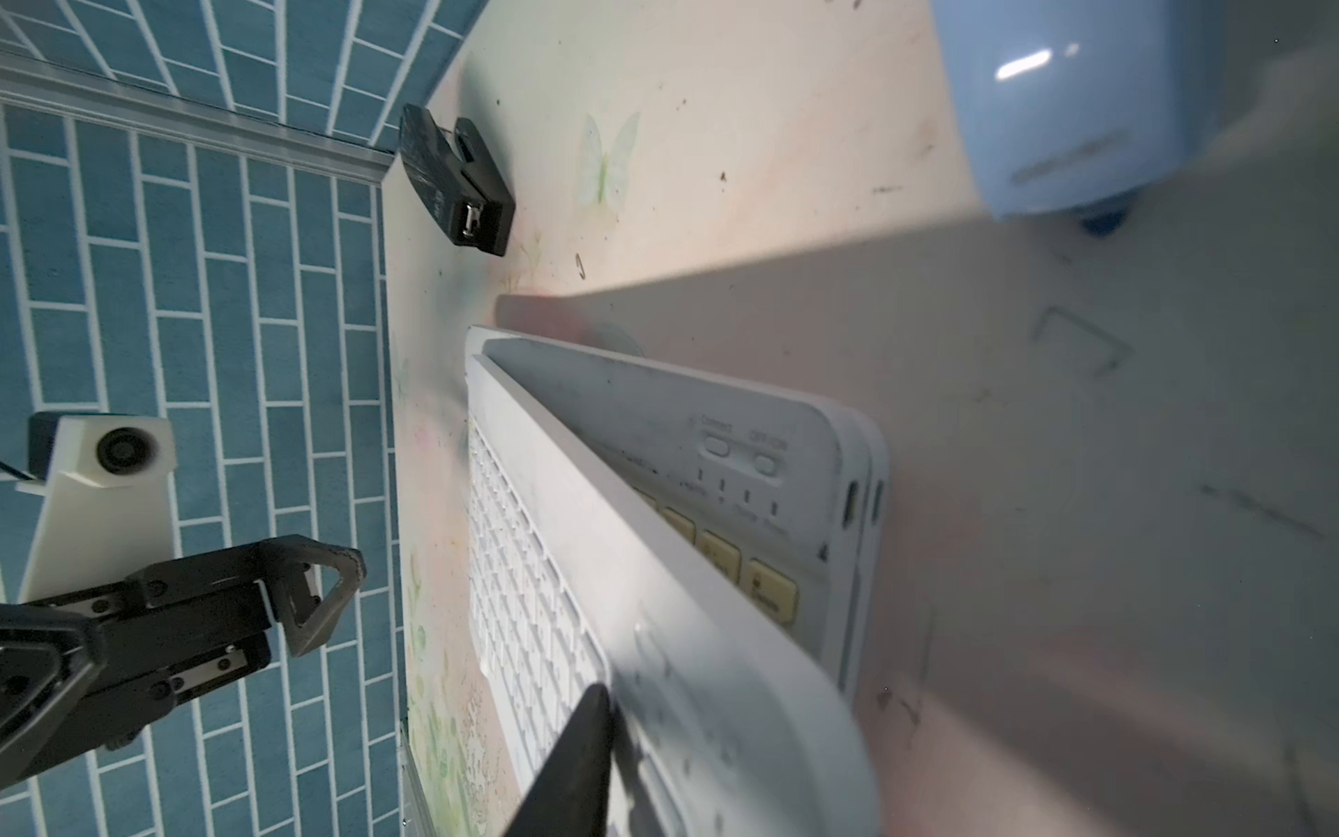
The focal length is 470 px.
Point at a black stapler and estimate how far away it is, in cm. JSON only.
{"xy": [457, 184], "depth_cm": 24.4}
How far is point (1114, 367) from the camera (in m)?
0.073
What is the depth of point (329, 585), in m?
0.264
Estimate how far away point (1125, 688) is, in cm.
7.4
